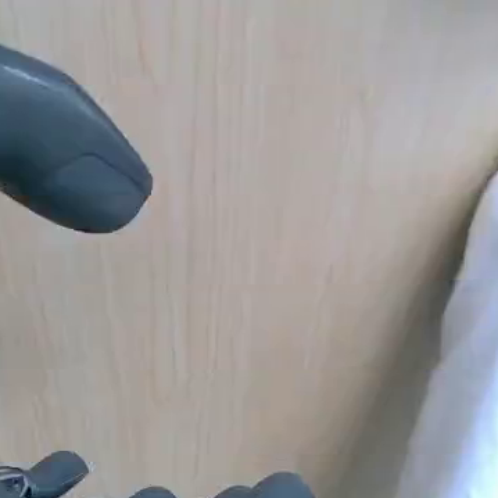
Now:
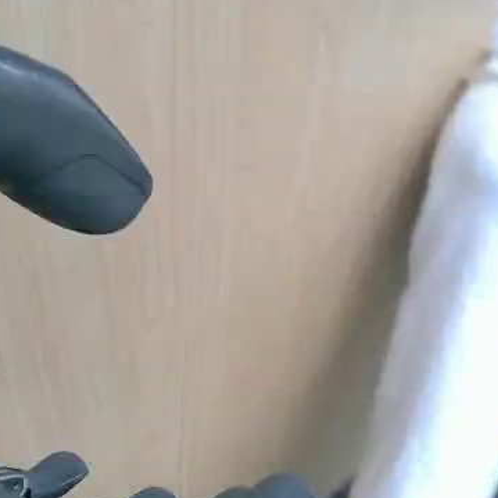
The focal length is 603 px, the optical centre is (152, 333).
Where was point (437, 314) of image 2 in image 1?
[471, 395]
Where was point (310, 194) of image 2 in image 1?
[337, 265]
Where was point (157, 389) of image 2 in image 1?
[166, 463]
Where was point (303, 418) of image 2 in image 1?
[323, 490]
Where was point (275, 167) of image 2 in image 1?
[300, 238]
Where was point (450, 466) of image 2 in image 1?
out of view
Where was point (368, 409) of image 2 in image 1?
[394, 480]
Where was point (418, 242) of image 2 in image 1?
[452, 316]
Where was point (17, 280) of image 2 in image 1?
[16, 357]
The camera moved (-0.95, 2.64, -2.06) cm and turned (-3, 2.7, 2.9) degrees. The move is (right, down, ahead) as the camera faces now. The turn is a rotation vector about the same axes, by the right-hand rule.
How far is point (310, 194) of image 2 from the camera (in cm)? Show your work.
Match in image 1: (337, 265)
Lens distortion: small
With the camera's turn undone = (337, 265) rotated by (3, -2.7, -2.9) degrees = (303, 225)
Shift in y = 225 − 194 = 31 px
Pixels from centre = 225 − 333 = -108 px
Depth = (focal length × move down − pixels from centre × move ahead) ÷ shift = (603 × 2.64 − (-108) × (-2.06)) ÷ 31 = (1591.92 − 222.48) ÷ 31 = 1369.44 ÷ 31 = 44.2 cm
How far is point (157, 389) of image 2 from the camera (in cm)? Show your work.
Match in image 1: (166, 463)
Lens distortion: small
With the camera's turn undone = (166, 463) rotated by (3, -2.7, -2.9) degrees = (143, 430)
Shift in y = 430 − 389 = 41 px
Pixels from centre = 430 − 333 = 97 px
Depth = (focal length × move down − pixels from centre × move ahead) ÷ shift = (603 × 2.64 − 97 × (-2.06)) ÷ 41 = (1591.92 − (-199.82)) ÷ 41 = 1791.74 ÷ 41 = 43.7 cm
